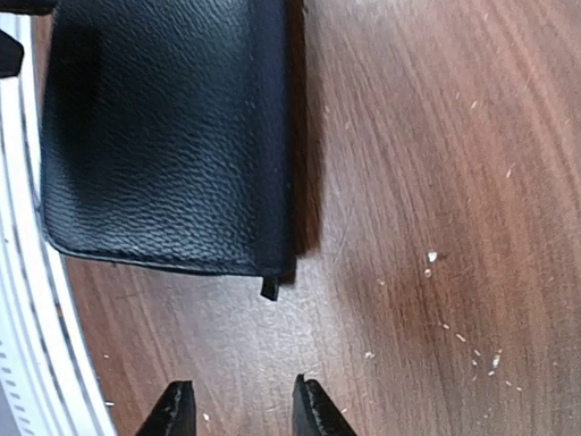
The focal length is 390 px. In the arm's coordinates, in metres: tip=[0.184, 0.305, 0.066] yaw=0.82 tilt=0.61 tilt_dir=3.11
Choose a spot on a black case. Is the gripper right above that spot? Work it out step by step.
Black case: pixel (167, 111)
Where the gripper would land: (304, 333)
Offset right in the image ≈ -0.038 m
Offset up in the image ≈ 0.085 m
Image right, in the arm's axes = (cos(yaw), sin(yaw)) = (cos(0.82), sin(0.82)) = (0.682, 0.731)
Image up, in the arm's axes = (-sin(yaw), cos(yaw)) = (-0.731, 0.682)
Move = offset right × image right + offset up × image up = -0.038 × (0.682, 0.731) + 0.085 × (-0.731, 0.682) = (-0.088, 0.030) m
Goal = tip + move = (0.184, 0.305) + (-0.088, 0.030) = (0.096, 0.335) m
Length of the move = √((-0.088)² + 0.030²) = 0.093 m
Lined up (within 0.02 m)? 0.093 ≥ 0.02, so no
